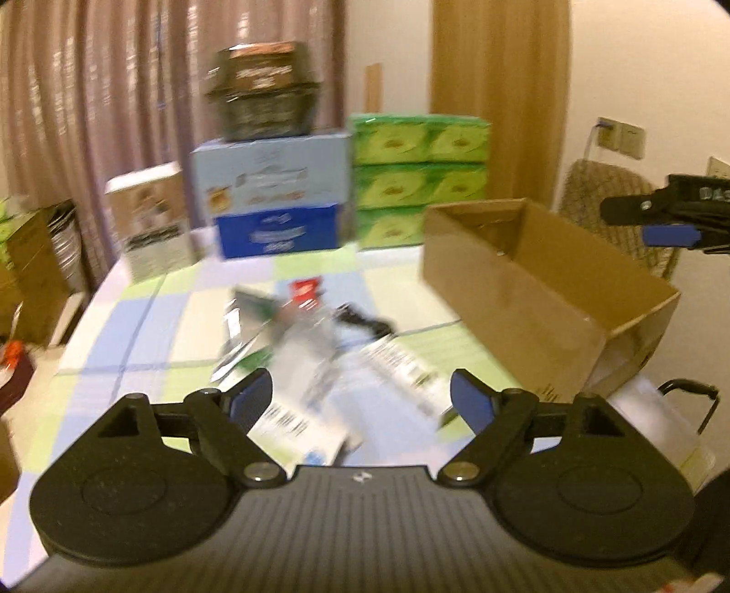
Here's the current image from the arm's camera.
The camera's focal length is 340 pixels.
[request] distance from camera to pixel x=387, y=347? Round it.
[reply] 0.39 meters
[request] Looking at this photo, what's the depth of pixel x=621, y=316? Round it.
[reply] 0.40 meters
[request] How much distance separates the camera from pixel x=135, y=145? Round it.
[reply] 1.18 meters
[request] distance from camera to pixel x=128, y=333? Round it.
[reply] 0.42 meters
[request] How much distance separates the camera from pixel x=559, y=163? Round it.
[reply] 0.94 meters
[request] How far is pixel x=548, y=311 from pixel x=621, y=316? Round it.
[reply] 0.22 meters
